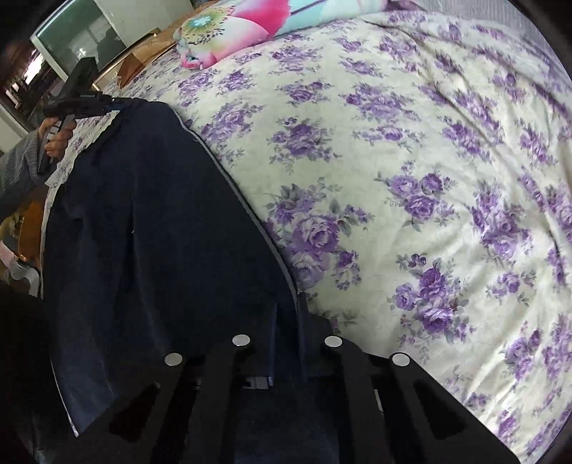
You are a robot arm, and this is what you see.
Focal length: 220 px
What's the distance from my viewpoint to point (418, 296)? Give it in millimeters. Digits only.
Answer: 117
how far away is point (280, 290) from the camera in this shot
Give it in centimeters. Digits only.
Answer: 13
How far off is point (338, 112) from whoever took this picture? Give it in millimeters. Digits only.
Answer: 180
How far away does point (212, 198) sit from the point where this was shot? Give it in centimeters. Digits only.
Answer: 16
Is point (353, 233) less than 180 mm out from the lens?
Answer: Yes
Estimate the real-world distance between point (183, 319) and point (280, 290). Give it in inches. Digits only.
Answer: 3
